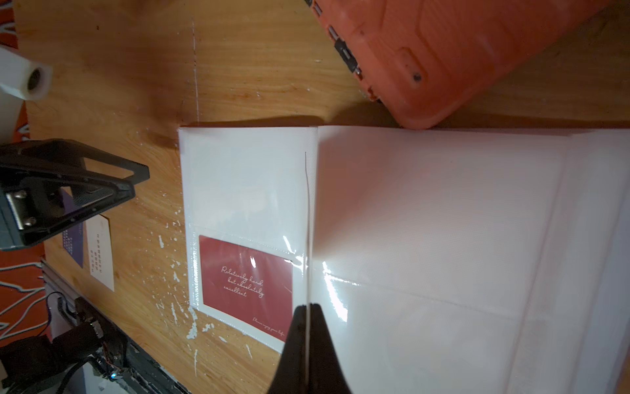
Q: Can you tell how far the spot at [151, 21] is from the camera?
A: about 29.8cm
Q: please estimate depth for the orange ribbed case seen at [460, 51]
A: about 11.3cm
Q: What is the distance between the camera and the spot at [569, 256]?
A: about 13.8cm
